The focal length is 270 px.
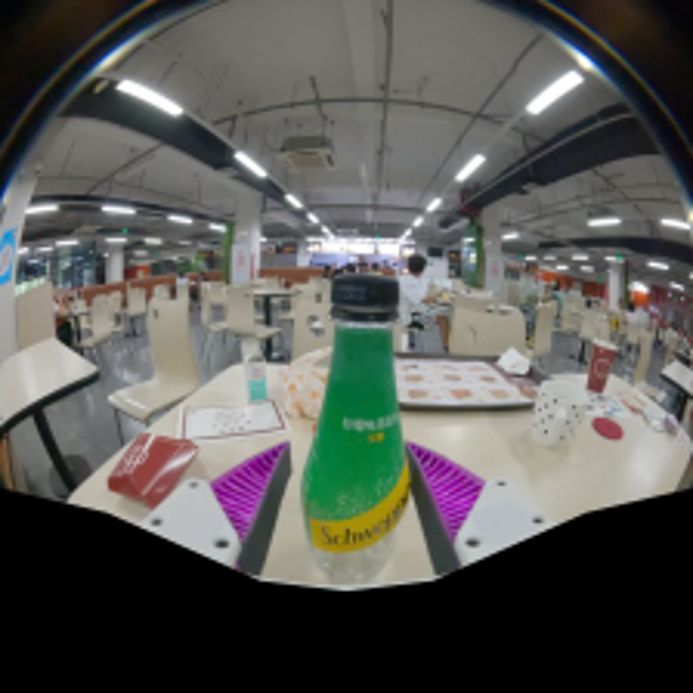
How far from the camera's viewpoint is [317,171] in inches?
199.52

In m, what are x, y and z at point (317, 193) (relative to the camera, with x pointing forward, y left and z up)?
(6.201, 0.806, 3.934)

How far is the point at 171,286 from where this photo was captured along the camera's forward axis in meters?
5.82

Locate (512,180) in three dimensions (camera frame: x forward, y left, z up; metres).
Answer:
(3.465, -2.943, 2.948)

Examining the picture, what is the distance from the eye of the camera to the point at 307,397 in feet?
1.29

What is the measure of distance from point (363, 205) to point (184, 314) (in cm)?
717.9

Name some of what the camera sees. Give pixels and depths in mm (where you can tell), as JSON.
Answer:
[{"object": "green bottle", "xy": [357, 434]}, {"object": "table", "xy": [542, 496], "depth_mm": 205}]

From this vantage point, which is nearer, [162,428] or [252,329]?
[162,428]

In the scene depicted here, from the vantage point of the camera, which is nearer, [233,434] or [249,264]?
[233,434]

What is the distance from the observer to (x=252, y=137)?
3410 millimetres

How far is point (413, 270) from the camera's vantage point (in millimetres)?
2524

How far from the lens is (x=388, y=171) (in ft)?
16.41

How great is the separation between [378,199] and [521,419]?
7597 mm

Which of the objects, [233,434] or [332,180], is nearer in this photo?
[233,434]

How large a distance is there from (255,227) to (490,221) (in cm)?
607.3

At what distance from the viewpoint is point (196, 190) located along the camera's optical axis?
4.88 m

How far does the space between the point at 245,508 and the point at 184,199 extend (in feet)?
25.29

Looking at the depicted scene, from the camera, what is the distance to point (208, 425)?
0.35m
